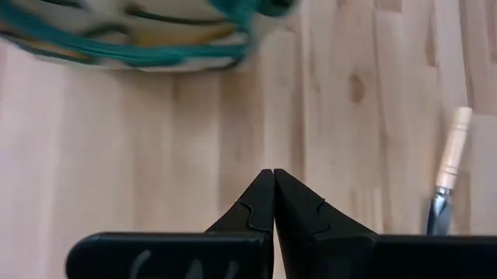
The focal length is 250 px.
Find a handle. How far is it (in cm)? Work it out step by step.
Pixel: (458, 132)
Opposite edges: (444, 187), (465, 107)
Span in pixels = √((465 - 444)² + (187 - 107)²) = 83 px
Actual span ≈ 9.3 cm
Depth = focal length × actual span / span in pixels = 250 × 9.3 / 83 = 28.0 cm
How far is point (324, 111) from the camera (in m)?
0.27
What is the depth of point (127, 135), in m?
0.22
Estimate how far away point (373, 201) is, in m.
0.27
